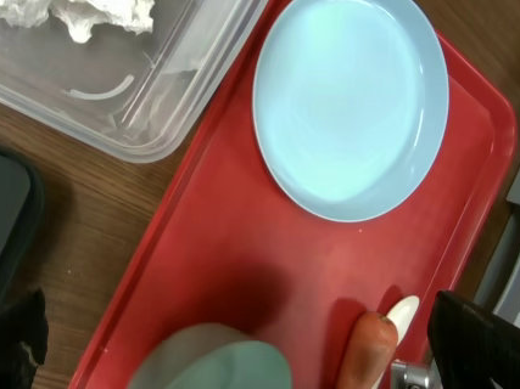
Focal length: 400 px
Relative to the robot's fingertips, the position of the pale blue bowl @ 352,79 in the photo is higher.
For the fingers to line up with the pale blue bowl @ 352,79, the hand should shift 9.0cm to the right.
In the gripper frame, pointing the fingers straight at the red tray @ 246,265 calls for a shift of 0.5cm to the right and 12.6cm down.
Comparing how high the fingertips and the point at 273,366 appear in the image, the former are higher.
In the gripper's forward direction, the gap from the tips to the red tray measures 16.9cm.
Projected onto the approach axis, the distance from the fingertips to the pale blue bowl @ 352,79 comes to 24.7cm.
